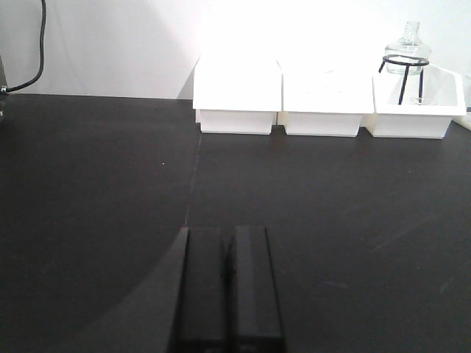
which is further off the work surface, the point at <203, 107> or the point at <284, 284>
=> point at <284, 284>
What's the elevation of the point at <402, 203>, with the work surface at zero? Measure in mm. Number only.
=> 0
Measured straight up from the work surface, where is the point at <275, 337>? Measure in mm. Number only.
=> 194
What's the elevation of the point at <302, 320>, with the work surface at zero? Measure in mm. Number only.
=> 193
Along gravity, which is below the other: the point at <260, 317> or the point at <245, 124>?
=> point at <245, 124>
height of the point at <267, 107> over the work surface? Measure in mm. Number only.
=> 57
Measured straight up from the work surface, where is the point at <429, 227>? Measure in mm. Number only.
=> 0
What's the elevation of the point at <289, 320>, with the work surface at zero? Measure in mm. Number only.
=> 193
